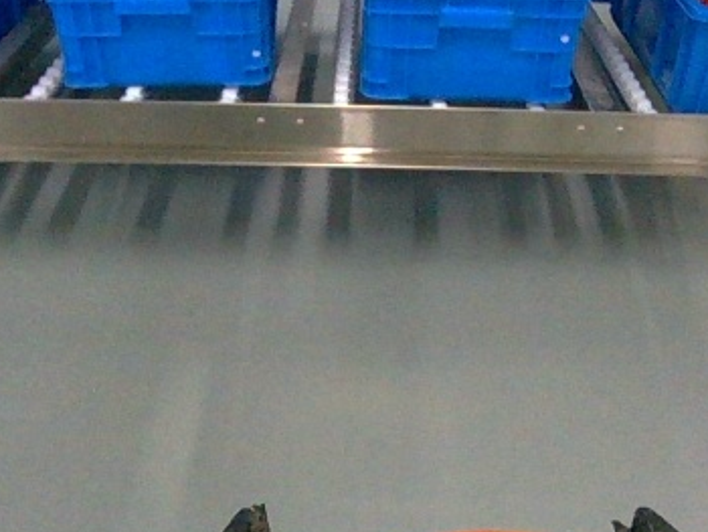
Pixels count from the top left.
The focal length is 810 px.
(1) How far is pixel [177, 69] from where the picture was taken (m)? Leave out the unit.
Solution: 1.25
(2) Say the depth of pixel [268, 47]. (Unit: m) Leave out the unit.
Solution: 1.26
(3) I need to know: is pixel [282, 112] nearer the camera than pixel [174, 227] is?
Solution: Yes
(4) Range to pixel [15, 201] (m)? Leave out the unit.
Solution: 1.61
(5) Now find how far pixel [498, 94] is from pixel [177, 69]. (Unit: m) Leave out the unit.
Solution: 0.49
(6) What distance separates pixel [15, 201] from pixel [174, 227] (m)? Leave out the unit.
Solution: 0.34
